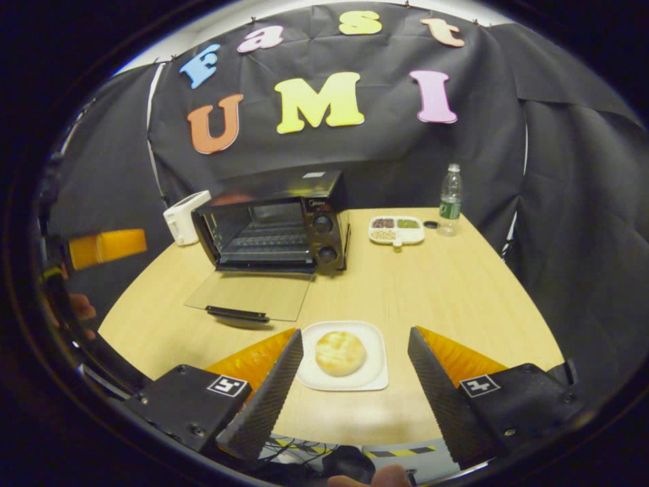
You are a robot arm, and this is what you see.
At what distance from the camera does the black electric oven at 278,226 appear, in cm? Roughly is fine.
61 cm.
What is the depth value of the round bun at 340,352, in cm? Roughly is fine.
26 cm.
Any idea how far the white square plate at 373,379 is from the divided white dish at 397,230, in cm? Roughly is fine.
43 cm.
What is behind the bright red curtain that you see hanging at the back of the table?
The curtain is black, not red.
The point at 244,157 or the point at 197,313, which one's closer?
The point at 197,313.
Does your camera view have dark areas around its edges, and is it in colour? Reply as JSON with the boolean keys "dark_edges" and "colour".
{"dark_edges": true, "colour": true}
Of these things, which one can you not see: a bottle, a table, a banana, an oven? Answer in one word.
Banana
